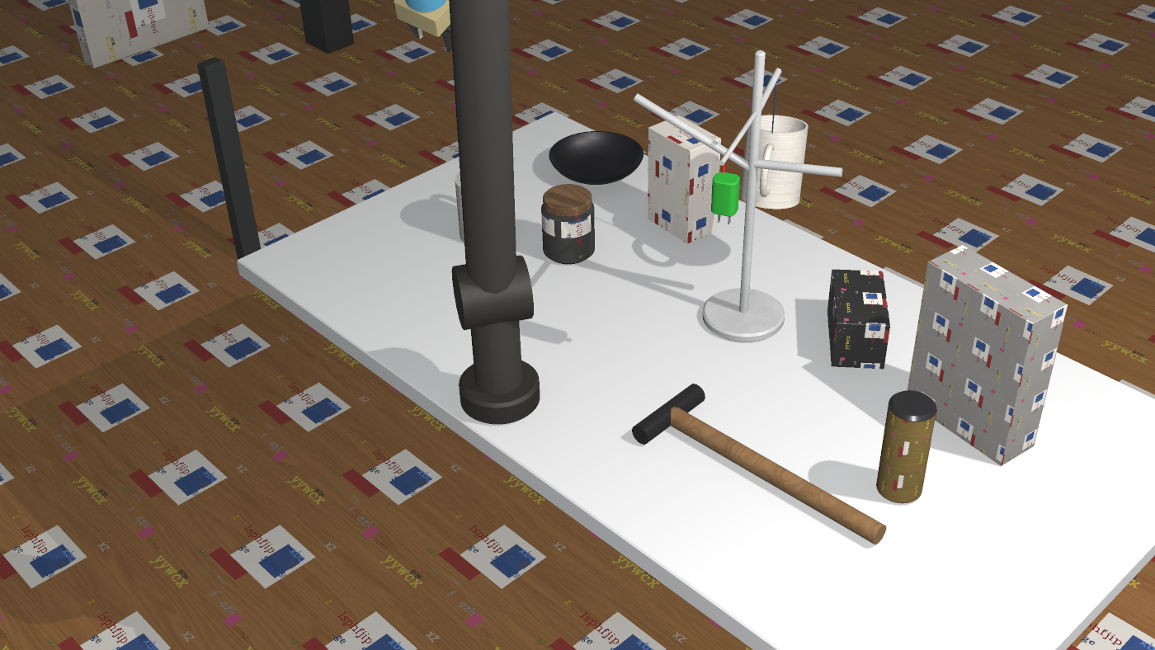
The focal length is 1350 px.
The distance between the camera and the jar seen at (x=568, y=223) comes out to 6.4 feet.
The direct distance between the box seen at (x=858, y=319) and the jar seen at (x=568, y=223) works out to 1.5 feet.
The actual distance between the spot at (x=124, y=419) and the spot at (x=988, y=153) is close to 7.2 feet.
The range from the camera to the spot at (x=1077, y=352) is 9.2 feet.
